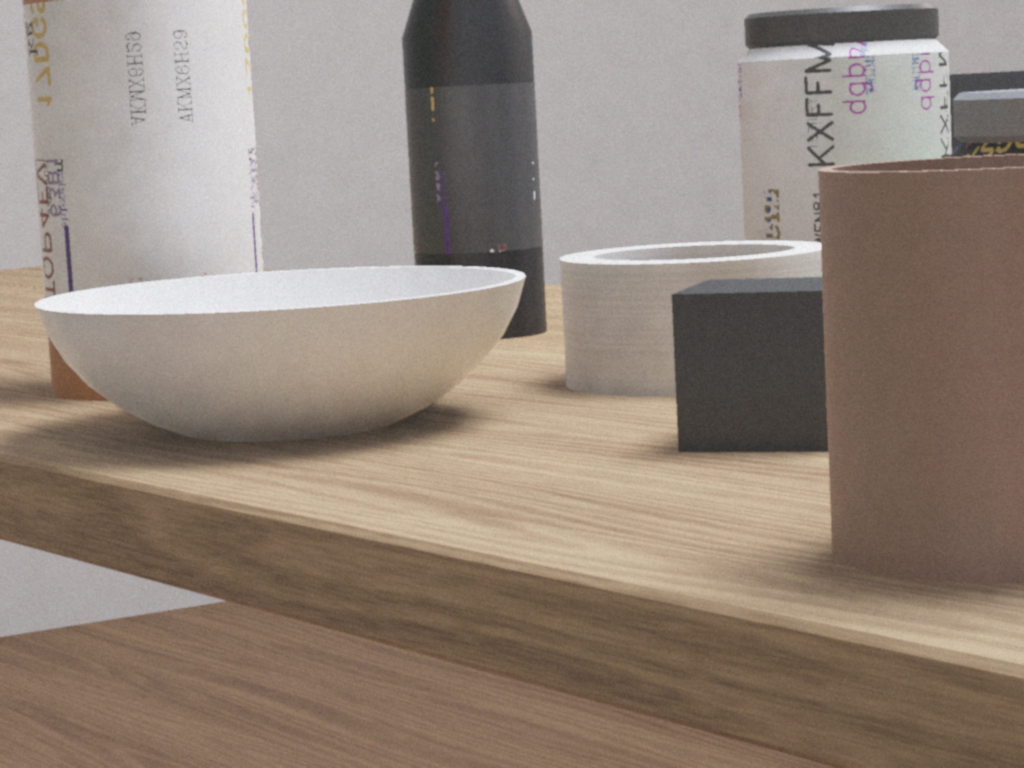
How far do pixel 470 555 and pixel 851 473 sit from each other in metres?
0.10

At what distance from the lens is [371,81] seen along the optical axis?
166.35 inches

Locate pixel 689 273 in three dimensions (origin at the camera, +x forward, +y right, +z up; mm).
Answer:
(850, 63, 39)

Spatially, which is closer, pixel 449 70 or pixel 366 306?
pixel 366 306

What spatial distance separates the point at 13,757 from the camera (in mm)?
3227

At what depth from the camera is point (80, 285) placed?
3.053 feet

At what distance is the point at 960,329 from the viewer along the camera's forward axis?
516mm

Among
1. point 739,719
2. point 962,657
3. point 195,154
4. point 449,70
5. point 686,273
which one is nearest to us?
point 962,657

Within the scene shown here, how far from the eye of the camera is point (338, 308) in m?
0.75

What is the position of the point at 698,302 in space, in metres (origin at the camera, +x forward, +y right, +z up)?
(0.719, 0.056, 0.025)

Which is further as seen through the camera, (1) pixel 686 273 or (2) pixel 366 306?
(1) pixel 686 273

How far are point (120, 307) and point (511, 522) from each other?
29.5 centimetres

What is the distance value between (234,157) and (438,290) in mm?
111

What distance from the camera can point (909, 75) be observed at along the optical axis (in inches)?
38.52

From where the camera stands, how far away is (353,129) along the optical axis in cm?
421.6

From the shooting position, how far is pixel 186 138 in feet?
3.03

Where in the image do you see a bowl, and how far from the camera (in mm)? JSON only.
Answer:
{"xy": [283, 348], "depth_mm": 751}

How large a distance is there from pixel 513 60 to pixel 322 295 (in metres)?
0.22
